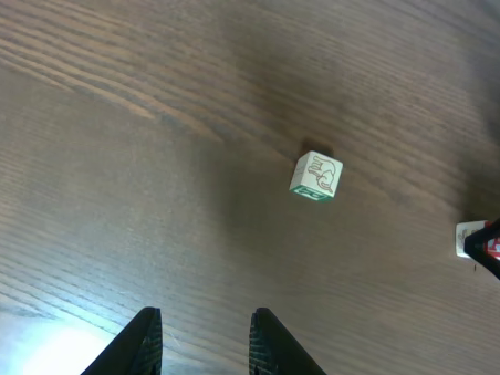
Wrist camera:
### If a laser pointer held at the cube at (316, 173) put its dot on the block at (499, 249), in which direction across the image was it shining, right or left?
right

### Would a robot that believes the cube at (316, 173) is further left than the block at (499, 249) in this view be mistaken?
no

